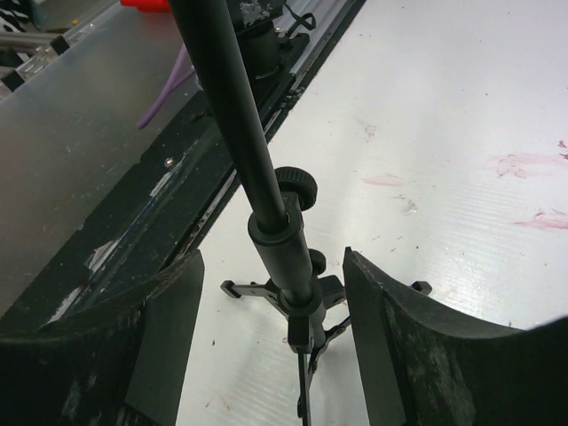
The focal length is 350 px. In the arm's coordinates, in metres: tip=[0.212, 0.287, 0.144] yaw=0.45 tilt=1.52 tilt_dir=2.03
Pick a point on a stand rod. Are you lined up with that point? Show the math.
Stand rod: pixel (204, 19)
Where the gripper would land if lowered straight down: (272, 260)
Gap right in the picture ≈ 0.008 m (measured in the arm's xy plane; from this camera angle, the point appears left of the landing spot)
Gap up in the picture ≈ -0.004 m
Picture right, in the arm's axes = (cos(yaw), sin(yaw)) = (cos(0.45), sin(0.45)) = (0.900, 0.435)
Picture up, in the arm's axes = (-sin(yaw), cos(yaw)) = (-0.435, 0.900)
Move = gap right × picture right + gap up × picture up = 0.008 × (0.900, 0.435) + (-0.004) × (-0.435, 0.900) = (0.009, 0.000) m
Target = tip + move = (0.212, 0.287) + (0.009, 0.000) = (0.221, 0.287) m
Length of the move = √(0.009² + 0.000²) = 0.009 m
Lined up (within 0.02 m)? 0.009 < 0.02, so yes
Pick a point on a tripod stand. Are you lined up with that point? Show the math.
Tripod stand: pixel (279, 194)
Where the gripper would land if lowered straight down: (272, 260)
Gap right in the picture ≈ 0.012 m
Gap up in the picture ≈ -0.003 m
Picture right, in the arm's axes = (cos(yaw), sin(yaw)) = (cos(0.45), sin(0.45)) = (0.900, 0.435)
Picture up, in the arm's axes = (-sin(yaw), cos(yaw)) = (-0.435, 0.900)
Move = gap right × picture right + gap up × picture up = 0.012 × (0.900, 0.435) + (-0.003) × (-0.435, 0.900) = (0.012, 0.003) m
Target = tip + move = (0.212, 0.287) + (0.012, 0.003) = (0.224, 0.290) m
Length of the move = √(0.012² + 0.003²) = 0.012 m
Lined up (within 0.02 m)? 0.012 < 0.02, so yes
